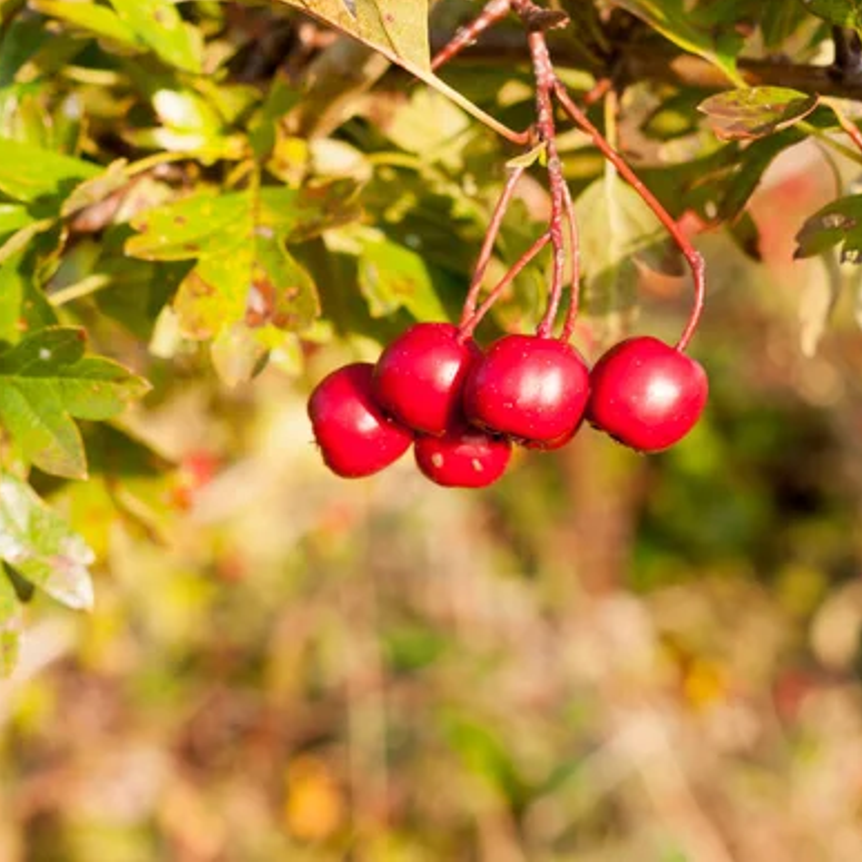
* **true length of the cluster of red berries seen at 500,404:** 32 millimeters.
* **true length of the thin stem seen at 553,170:** 24 millimeters.
* **the berry stalk seen at 651,206 grasp width:** 1 millimeter.
* **the thin stem seen at 553,170 z distance from camera:** 175 millimeters.
